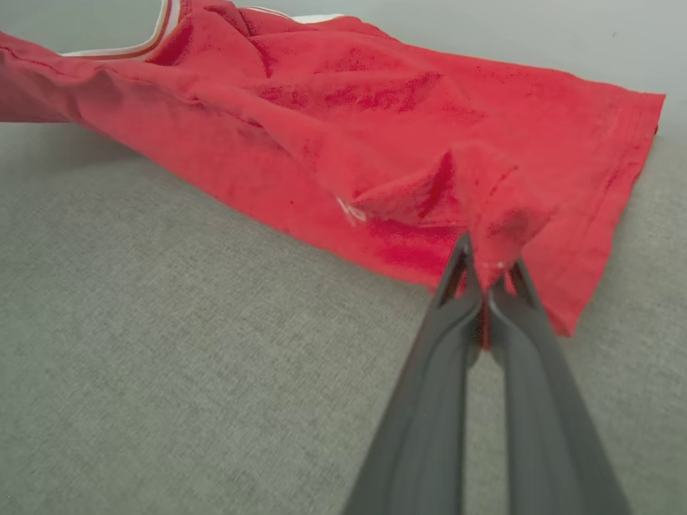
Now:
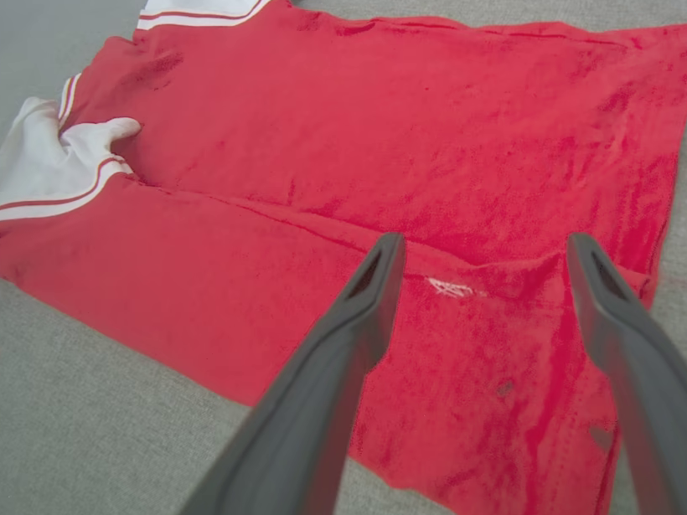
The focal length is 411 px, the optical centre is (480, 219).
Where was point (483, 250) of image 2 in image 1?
moved
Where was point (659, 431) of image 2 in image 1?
on the gripper
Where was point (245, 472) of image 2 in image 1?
on the gripper
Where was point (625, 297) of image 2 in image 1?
on the gripper
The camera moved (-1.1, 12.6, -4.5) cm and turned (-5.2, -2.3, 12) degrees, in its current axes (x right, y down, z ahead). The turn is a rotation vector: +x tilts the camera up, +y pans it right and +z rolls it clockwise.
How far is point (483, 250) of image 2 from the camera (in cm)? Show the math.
Same point in image 1: it moved, so can't triangulate
Estimated depth: about 17.8 cm
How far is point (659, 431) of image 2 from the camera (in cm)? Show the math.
Same point in image 1: it moves with the camera, so can't triangulate
Estimated depth: about 6.1 cm
